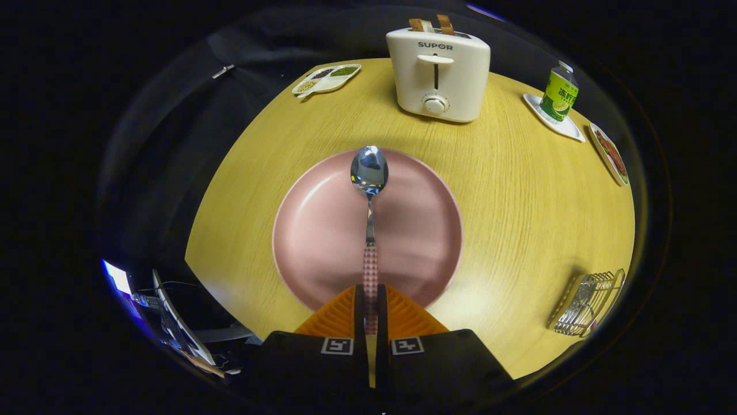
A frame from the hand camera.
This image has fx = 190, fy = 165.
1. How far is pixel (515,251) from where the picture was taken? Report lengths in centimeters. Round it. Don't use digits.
Sixteen centimetres.
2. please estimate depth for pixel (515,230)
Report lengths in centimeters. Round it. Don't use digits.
Seventeen centimetres.
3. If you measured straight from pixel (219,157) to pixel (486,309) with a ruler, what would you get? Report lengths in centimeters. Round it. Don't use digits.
Ninety-nine centimetres.
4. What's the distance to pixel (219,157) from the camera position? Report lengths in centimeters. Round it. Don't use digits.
Fifty-eight centimetres.
